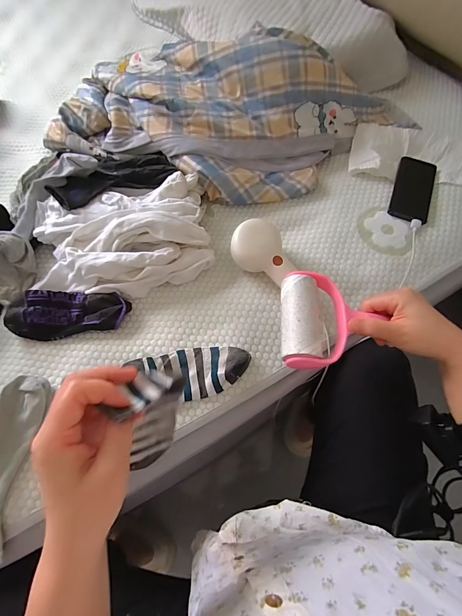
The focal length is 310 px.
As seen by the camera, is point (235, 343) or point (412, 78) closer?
point (235, 343)

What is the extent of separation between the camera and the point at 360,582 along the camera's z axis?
0.216 metres

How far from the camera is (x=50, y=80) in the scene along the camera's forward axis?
0.809m

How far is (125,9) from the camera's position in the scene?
0.898 meters

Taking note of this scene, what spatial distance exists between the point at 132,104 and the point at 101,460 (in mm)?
644

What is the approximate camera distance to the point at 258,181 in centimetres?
57.9

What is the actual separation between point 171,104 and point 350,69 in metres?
0.408

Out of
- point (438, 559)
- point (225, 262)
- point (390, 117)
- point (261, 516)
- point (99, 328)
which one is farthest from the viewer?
point (390, 117)

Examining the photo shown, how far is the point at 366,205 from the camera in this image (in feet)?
1.916

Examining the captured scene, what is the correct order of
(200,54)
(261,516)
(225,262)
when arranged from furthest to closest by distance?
(200,54)
(225,262)
(261,516)

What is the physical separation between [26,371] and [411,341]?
52.3 centimetres

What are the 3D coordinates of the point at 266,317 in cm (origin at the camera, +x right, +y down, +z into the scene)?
(5.5, 1.6, 49.5)

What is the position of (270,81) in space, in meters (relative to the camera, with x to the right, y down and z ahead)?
(0.072, -0.413, 0.573)

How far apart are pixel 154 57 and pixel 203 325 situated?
1.867 feet

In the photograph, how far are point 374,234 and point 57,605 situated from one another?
1.967 ft

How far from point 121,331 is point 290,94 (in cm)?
52.0

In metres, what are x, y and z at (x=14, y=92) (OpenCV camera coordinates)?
(-0.533, -0.529, 0.773)

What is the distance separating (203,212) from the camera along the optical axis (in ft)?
1.938

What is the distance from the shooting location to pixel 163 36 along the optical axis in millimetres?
837

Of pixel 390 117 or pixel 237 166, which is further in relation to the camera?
pixel 390 117

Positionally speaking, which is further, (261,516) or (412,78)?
(412,78)

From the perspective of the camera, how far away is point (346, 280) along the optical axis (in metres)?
0.517

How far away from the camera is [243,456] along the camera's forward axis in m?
1.474
